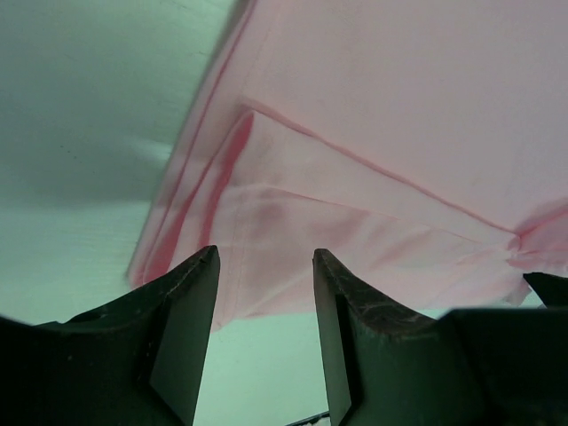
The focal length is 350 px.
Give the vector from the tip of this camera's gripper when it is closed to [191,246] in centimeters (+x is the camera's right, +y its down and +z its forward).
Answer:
(-3.9, -0.2, 2.8)

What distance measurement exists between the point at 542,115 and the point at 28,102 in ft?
1.022

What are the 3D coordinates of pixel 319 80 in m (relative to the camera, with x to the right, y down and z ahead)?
(0.018, -0.060, 0.153)

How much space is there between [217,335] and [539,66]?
274 mm

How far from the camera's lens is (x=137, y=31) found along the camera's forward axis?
0.112 meters

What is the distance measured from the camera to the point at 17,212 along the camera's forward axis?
13.2cm

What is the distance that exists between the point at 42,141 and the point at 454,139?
22.4 cm

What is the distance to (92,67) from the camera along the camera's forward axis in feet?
0.372

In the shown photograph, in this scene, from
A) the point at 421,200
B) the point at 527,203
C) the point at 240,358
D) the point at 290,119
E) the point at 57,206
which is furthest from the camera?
the point at 527,203

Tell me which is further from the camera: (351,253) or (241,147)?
(351,253)

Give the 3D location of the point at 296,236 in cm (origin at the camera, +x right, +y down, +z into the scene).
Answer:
(1.2, 1.2, 21.0)

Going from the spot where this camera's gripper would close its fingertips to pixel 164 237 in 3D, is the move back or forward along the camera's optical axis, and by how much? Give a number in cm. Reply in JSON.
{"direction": "forward", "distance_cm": 2.0}

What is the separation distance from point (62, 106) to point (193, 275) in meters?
0.073

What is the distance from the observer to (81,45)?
0.108 m

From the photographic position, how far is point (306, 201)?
0.647 ft

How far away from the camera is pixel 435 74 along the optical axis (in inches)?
7.13

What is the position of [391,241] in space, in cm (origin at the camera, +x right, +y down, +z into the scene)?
(8.8, 2.0, 26.9)

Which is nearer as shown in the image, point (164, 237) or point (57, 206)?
point (57, 206)

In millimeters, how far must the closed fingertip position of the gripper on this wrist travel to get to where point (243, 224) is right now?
38

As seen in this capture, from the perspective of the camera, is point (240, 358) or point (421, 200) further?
point (240, 358)

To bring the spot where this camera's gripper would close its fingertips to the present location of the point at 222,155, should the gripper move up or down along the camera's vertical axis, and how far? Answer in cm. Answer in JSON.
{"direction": "up", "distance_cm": 4.3}

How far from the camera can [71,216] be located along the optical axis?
14.2 cm

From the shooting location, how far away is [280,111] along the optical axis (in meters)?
0.154

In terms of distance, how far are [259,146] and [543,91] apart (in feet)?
0.690

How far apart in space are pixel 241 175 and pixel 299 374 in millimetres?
274

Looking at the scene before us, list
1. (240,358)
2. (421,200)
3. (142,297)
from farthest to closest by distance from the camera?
(240,358), (421,200), (142,297)

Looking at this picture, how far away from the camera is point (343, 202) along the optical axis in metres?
0.214
